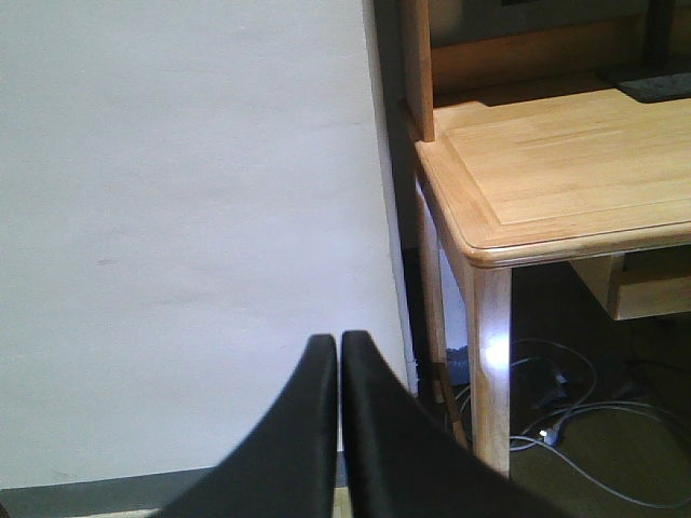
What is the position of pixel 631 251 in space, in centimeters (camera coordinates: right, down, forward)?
(29.7, 1.6, 54.1)

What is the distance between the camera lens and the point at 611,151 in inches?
25.00

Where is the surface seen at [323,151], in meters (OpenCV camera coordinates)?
(-0.014, -0.119, 0.757)

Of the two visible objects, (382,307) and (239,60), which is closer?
(239,60)

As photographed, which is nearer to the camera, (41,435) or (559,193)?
(559,193)

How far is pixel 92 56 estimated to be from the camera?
69.1cm

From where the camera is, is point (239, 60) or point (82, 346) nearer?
point (239, 60)

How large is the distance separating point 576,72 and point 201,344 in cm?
78.9

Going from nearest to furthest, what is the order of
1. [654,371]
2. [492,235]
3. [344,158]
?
1. [492,235]
2. [344,158]
3. [654,371]

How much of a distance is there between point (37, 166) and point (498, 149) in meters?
0.635

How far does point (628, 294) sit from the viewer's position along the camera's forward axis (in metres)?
0.542

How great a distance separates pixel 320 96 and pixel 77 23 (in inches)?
12.30

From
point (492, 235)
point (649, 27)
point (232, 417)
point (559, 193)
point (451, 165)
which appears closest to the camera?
point (492, 235)

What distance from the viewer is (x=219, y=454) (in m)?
1.066

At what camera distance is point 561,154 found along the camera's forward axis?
2.130 feet

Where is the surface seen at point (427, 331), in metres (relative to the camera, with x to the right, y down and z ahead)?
(0.211, 0.218, 1.216)

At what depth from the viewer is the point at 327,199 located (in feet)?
2.607

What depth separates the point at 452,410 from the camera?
3.669ft

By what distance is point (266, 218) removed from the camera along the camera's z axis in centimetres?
80.9

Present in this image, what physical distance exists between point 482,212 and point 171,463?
85.0 cm

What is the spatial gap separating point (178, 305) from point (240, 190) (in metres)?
0.240

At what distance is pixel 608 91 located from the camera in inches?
32.16

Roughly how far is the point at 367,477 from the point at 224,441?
1066mm
